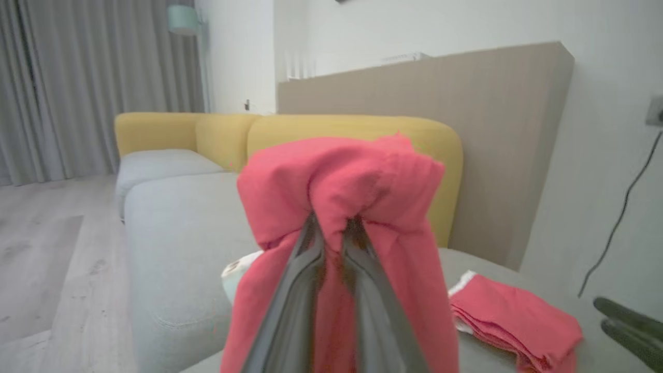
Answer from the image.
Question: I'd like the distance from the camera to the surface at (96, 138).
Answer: 2519 mm.

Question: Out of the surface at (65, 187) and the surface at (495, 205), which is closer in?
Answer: The surface at (495, 205).

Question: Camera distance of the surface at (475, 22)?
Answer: 977 mm.

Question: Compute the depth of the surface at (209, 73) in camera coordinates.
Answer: 2740 mm.

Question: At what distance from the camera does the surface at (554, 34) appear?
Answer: 791 mm.

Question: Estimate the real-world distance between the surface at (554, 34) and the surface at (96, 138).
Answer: 3605 mm.

